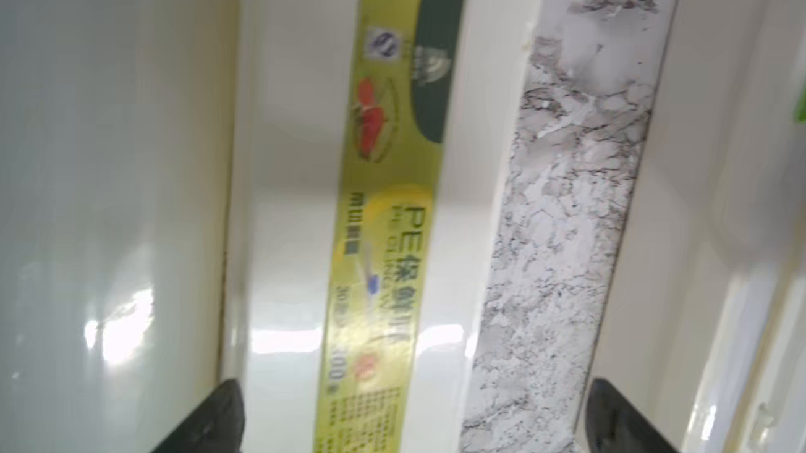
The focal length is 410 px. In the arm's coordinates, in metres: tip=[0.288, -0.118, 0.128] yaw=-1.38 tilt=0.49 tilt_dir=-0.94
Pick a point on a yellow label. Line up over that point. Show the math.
Yellow label: pixel (411, 12)
Where the gripper would land: (357, 319)
Error right in the image ~ 0.017 m
Error up in the image ~ 0.081 m
Image right, in the arm's axes = (cos(yaw), sin(yaw)) = (cos(-1.38), sin(-1.38)) = (0.190, -0.982)
Image up, in the arm's axes = (-sin(yaw), cos(yaw)) = (0.982, 0.190)
Move = error right * image right + error up * image up = 0.017 * (0.190, -0.982) + 0.081 * (0.982, 0.190) = (0.083, -0.001) m
New position = tip + move = (0.288, -0.118) + (0.083, -0.001) = (0.371, -0.119) m
Distance to move = sqrt(0.083**2 + (-0.001)**2) = 0.083 m
Lined up already (within 0.02 m)? 0.083 >= 0.02, so no
